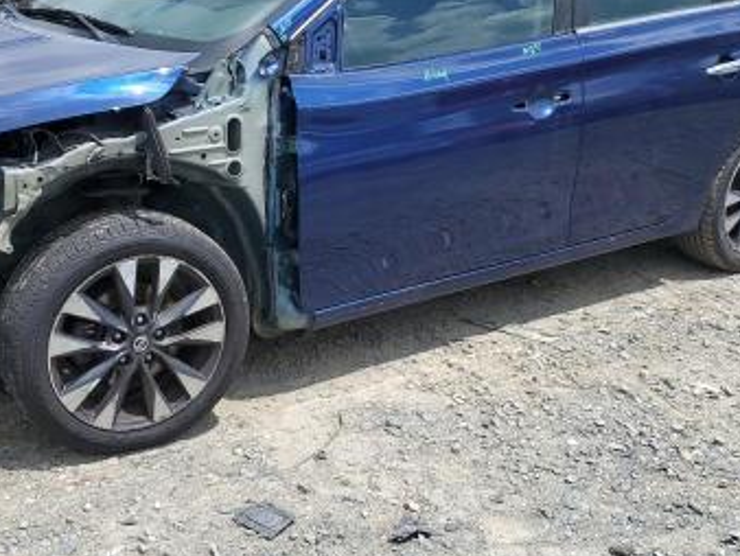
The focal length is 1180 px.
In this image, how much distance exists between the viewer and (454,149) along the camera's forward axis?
155 inches

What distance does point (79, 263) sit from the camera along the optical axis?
3332mm

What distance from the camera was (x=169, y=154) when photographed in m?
3.43

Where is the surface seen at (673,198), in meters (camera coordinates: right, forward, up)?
(1.23, 4.82, 0.33)

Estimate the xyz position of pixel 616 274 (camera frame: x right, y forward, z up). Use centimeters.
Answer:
(110, 529, 2)

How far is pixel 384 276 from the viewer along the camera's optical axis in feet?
12.9

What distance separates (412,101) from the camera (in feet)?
12.5

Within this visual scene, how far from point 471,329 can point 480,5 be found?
129 cm

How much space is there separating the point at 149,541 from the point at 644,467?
1551mm

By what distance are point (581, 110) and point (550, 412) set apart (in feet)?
3.59

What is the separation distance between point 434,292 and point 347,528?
1.06 metres

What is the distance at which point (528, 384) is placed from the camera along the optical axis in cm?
423

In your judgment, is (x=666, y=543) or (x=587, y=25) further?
(x=587, y=25)

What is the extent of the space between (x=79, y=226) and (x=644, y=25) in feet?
7.66

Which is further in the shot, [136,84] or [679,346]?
[679,346]

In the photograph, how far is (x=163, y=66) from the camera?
11.4 ft

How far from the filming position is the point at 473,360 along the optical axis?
4388 millimetres

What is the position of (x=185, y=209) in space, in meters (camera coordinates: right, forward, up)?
(-0.59, 3.71, 0.22)

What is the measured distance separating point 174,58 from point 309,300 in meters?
0.89

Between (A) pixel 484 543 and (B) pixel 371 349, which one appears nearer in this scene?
(A) pixel 484 543

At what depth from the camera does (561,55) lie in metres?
4.19
